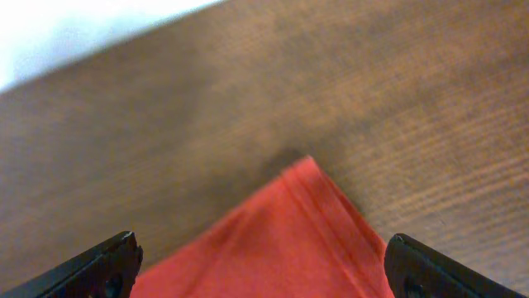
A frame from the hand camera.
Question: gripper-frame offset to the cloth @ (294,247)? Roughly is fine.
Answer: right: 14 mm / down: 12 mm / forward: 12 mm

